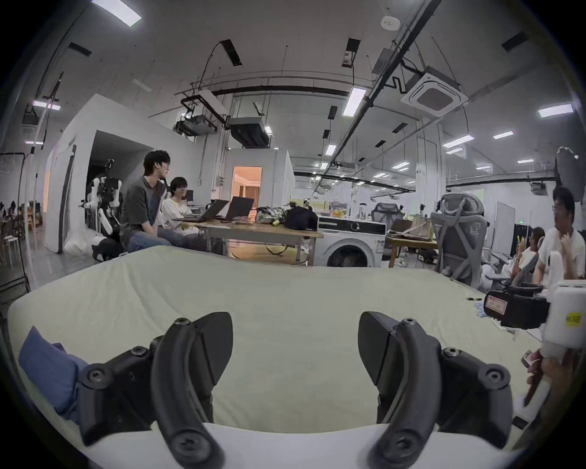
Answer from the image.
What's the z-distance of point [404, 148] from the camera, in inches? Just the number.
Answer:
237.8
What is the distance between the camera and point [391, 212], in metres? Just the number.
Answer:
2.326
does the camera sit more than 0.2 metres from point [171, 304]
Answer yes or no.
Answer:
Yes.
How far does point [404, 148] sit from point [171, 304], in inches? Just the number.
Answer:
342.6
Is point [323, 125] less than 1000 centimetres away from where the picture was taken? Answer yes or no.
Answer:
Yes.
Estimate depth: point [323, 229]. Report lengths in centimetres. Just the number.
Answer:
131.3
